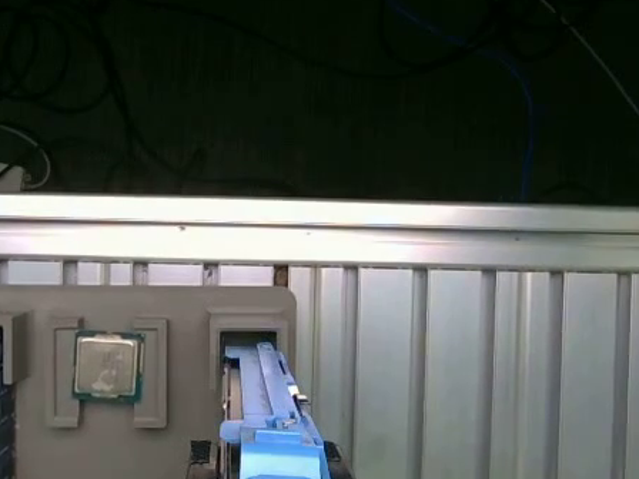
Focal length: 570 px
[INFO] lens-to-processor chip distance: 0.300 m
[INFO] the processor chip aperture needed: 0.036 m
